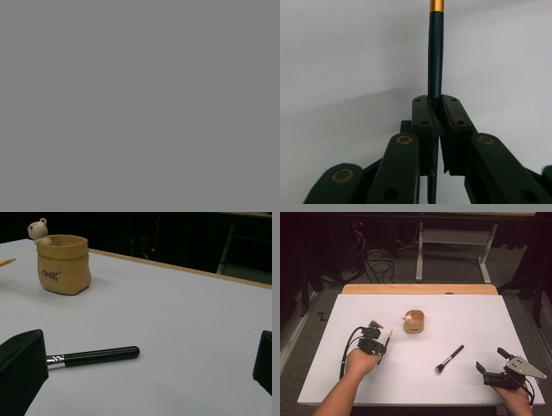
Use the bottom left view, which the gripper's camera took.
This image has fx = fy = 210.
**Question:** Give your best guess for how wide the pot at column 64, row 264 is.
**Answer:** The pot at column 64, row 264: about 7.8 cm.

